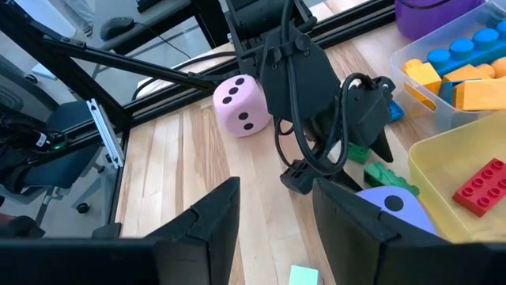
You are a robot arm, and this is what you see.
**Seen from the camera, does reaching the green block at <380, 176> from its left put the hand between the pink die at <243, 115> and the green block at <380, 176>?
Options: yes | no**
yes

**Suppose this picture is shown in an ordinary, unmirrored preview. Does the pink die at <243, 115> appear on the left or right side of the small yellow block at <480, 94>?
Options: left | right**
left

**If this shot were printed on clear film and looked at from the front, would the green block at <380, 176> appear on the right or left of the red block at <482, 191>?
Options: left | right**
left

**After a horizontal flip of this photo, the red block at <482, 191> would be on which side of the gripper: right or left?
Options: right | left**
left

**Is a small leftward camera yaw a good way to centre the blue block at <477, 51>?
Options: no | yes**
no

